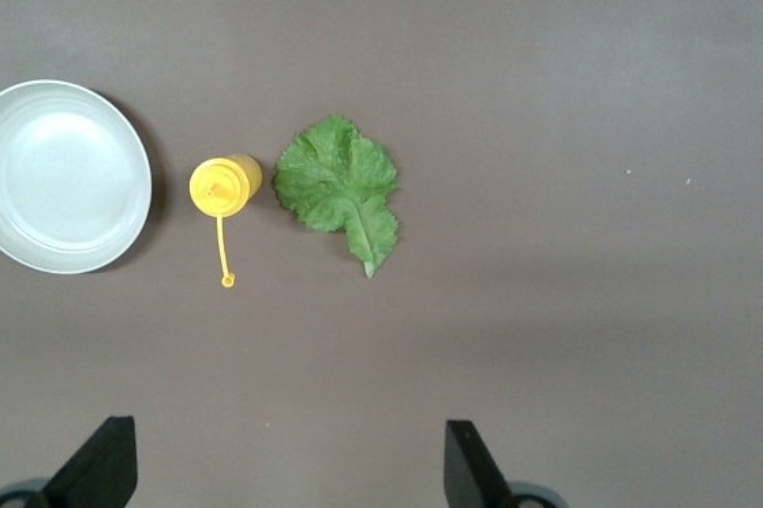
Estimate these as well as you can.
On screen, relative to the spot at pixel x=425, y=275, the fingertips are lower.
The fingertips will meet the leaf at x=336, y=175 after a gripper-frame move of 22 mm to the right, 81 mm up and 393 mm forward.
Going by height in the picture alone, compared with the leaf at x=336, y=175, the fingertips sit lower.
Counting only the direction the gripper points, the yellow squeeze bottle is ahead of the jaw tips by 256 mm.
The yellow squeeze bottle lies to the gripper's left.
